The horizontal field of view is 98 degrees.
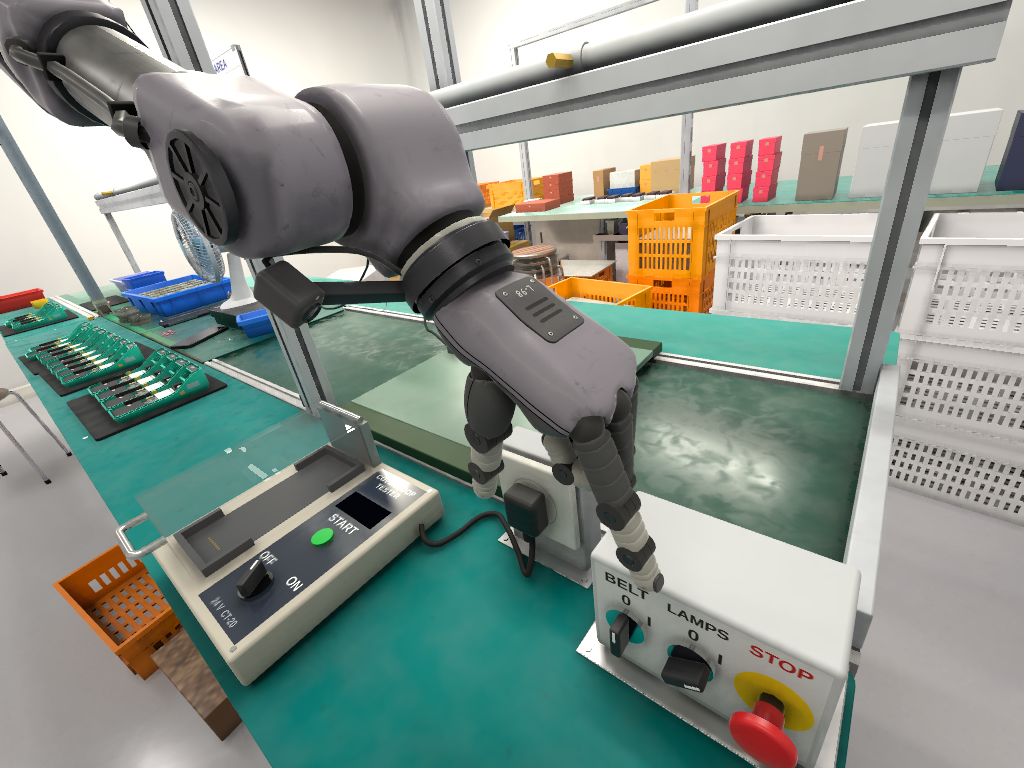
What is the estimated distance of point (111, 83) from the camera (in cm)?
21.6

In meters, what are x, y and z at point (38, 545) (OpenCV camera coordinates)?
(-1.878, 0.641, 1.764)

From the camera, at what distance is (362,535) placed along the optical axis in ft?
1.481

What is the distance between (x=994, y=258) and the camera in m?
1.069

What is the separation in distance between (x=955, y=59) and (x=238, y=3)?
17.403ft

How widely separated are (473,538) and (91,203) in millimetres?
4535

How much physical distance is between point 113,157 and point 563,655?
477.2 centimetres

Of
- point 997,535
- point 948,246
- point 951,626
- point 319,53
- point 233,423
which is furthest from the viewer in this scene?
point 319,53

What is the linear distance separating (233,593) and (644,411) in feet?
1.783

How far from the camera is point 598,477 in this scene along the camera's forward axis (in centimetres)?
20.2

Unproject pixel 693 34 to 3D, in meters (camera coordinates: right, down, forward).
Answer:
(0.220, -0.423, 0.539)

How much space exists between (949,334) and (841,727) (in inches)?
53.04

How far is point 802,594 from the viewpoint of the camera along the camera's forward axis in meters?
0.268

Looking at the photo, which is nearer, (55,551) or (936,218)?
(936,218)

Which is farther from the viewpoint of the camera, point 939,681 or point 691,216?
point 691,216

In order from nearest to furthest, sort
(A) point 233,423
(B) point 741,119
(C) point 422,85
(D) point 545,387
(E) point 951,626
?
1. (D) point 545,387
2. (A) point 233,423
3. (E) point 951,626
4. (B) point 741,119
5. (C) point 422,85

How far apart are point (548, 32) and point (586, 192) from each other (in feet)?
5.133

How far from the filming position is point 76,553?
5.547ft

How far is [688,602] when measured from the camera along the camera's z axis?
0.903ft

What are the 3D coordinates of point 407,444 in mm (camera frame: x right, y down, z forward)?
(-146, 85, 623)

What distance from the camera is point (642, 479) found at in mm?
536

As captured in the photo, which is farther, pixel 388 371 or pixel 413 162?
pixel 388 371

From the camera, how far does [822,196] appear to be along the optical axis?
2181 mm
